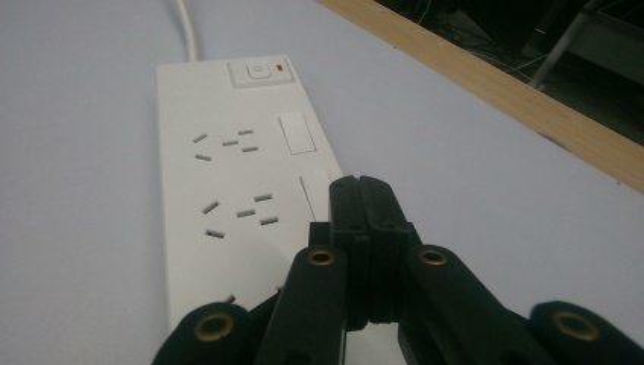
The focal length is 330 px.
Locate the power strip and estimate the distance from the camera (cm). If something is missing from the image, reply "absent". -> x=228, y=175, 15.8 centimeters
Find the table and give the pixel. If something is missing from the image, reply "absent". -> x=69, y=228
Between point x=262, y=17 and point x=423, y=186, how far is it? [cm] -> 22.2 centimeters
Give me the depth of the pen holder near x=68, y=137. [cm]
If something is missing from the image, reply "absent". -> absent
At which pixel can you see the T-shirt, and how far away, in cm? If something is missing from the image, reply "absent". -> absent
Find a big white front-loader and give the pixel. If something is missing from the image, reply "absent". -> absent
